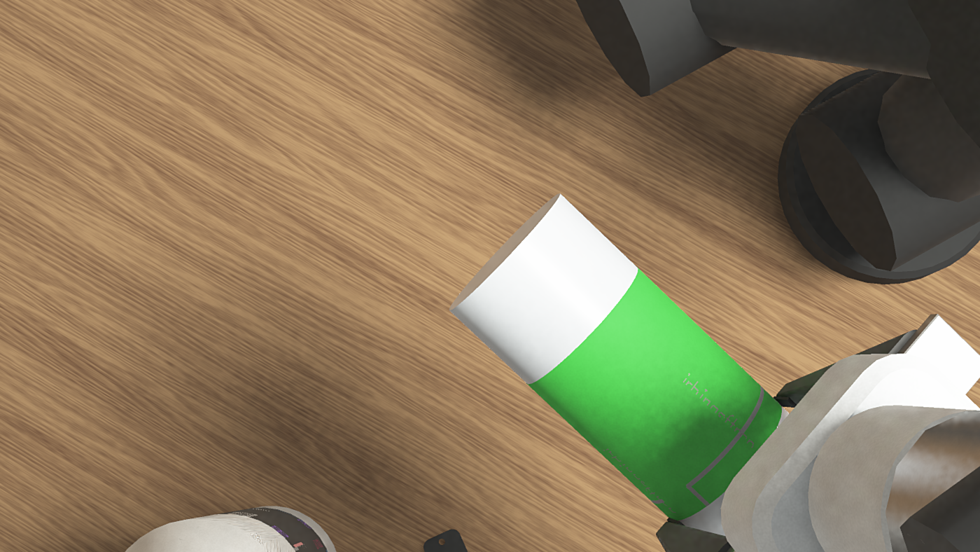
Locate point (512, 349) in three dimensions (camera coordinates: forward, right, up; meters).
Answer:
(0.539, 0.008, -0.027)

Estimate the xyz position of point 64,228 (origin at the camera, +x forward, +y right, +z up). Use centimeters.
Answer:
(95.1, -27.2, 3.0)

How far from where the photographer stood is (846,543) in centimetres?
39.0

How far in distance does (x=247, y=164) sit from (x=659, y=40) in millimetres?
319

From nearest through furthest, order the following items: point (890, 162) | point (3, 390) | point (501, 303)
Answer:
point (501, 303)
point (890, 162)
point (3, 390)

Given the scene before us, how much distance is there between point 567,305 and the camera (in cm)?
52.7

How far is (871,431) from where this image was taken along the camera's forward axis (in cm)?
39.2

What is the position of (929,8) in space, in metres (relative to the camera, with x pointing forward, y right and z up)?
(0.615, 0.182, 0.110)

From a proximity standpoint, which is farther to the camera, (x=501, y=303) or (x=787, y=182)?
(x=787, y=182)

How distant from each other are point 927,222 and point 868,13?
193 mm

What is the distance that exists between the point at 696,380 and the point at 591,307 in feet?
0.153

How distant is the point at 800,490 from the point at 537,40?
1.946 feet

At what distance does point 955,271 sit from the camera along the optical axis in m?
0.945

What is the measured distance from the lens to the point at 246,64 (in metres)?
0.964

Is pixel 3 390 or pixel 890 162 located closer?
pixel 890 162

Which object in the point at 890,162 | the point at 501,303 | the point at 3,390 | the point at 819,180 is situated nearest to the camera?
the point at 501,303

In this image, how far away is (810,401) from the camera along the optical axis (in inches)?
17.36

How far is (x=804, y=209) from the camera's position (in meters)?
0.915

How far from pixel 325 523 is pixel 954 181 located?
1.407 feet

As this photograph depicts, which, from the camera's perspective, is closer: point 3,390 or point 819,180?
point 819,180

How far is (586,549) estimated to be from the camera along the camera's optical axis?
36.38 inches

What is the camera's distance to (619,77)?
0.962 m

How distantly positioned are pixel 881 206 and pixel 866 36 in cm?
16.0
